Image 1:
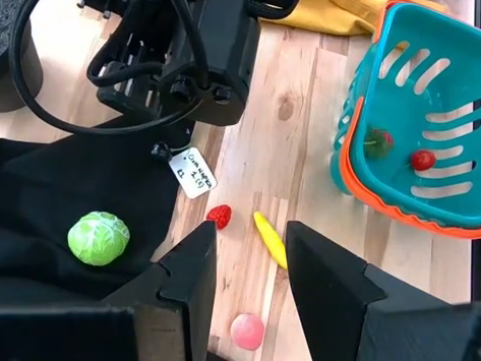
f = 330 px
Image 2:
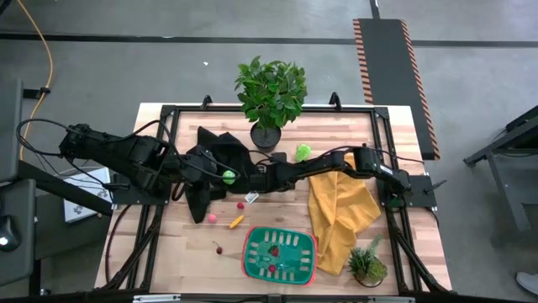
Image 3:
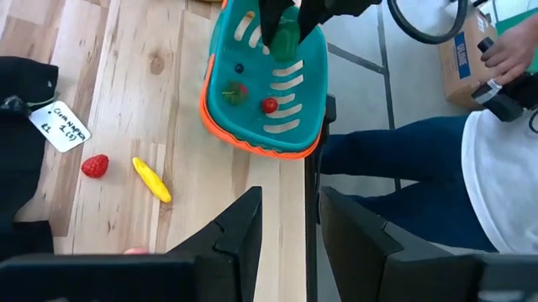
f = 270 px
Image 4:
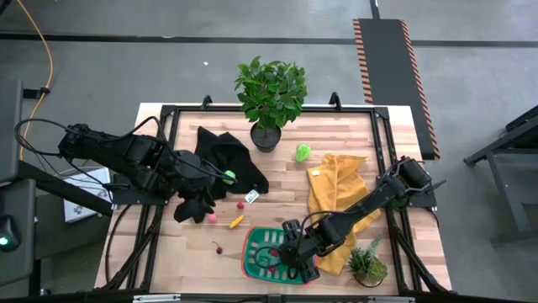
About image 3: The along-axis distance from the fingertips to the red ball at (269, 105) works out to 33 centimetres.
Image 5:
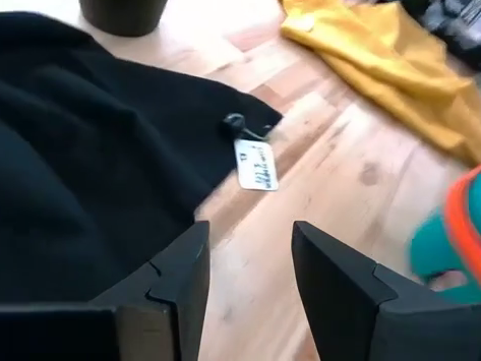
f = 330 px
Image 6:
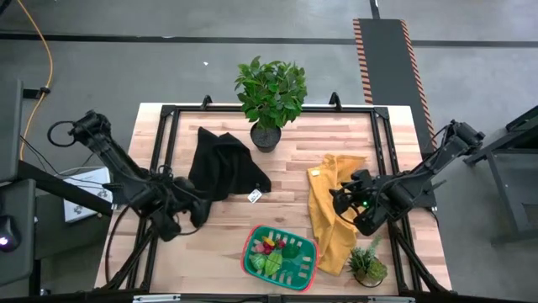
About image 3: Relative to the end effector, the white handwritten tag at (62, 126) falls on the left.
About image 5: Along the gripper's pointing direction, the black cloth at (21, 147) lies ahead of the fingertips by 10 centimetres.
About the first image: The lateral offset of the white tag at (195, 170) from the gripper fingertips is 5 centimetres left.
